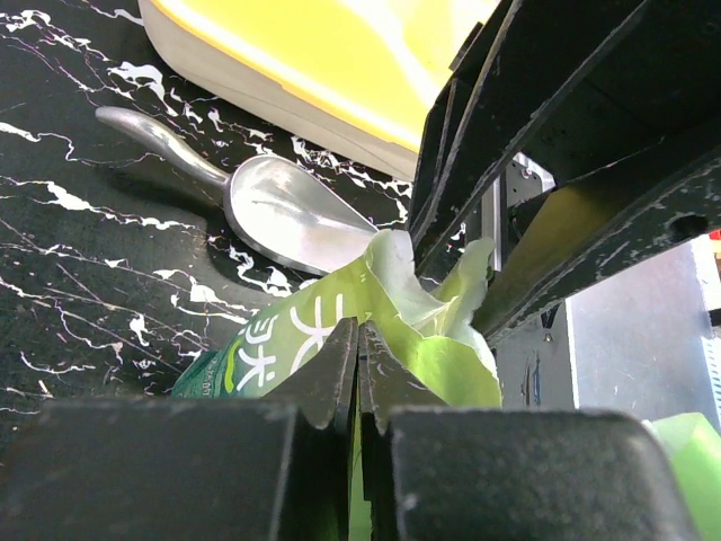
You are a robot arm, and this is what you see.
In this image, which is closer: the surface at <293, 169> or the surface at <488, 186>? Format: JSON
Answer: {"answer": "surface at <488, 186>"}
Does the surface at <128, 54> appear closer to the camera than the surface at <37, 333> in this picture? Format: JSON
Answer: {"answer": false}
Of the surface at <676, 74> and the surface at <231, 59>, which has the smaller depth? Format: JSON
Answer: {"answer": "surface at <676, 74>"}
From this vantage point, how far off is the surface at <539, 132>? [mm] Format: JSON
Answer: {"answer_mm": 146}
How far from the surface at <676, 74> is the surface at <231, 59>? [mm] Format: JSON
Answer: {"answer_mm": 293}
